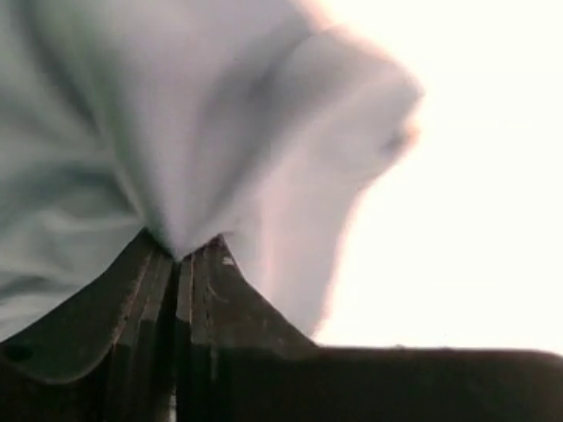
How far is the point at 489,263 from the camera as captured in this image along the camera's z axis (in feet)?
1.81

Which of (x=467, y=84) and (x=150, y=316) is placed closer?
(x=150, y=316)

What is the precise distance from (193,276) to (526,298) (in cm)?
54.4

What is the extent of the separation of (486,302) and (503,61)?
0.21 m

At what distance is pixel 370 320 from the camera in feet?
1.62

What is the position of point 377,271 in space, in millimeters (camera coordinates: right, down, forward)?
(72, 46, 484)

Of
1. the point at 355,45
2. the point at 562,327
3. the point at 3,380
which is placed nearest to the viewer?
the point at 3,380

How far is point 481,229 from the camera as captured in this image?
1.757ft

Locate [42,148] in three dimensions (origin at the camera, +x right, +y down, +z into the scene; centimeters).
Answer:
(-12.5, -3.3, 30.6)

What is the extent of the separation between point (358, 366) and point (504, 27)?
50.3 centimetres

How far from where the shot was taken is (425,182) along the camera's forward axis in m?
0.49

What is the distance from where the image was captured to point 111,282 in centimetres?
10.0

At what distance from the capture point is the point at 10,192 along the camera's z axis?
308mm

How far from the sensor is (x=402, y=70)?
44.4 cm

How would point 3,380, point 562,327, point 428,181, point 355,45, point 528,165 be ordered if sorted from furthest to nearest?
point 562,327 > point 528,165 > point 428,181 > point 355,45 > point 3,380

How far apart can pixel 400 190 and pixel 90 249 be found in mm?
245

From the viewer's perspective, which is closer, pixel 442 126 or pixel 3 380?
pixel 3 380

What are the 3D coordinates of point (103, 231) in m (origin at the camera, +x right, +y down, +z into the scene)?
(-0.098, 0.011, 0.326)

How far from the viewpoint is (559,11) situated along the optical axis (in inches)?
20.14

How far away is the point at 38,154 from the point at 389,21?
257 mm

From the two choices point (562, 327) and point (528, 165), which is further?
point (562, 327)

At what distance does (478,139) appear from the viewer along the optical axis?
503 millimetres

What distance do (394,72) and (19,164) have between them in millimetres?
266
